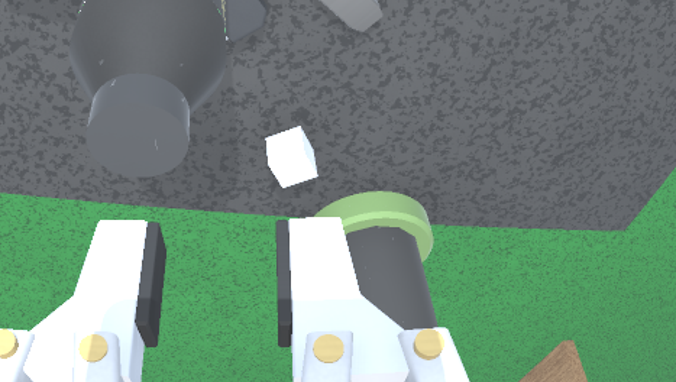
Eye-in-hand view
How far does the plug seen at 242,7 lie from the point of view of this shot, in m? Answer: I'd say 0.276 m.
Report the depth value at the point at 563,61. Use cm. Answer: Roughly 34.7 cm from the viewpoint.
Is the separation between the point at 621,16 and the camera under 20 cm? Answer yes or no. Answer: No
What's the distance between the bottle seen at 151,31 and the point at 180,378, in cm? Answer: I'd say 229.4 cm.
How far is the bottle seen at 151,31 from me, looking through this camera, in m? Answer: I'd estimate 0.175 m.
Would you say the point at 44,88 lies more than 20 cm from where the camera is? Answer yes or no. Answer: Yes
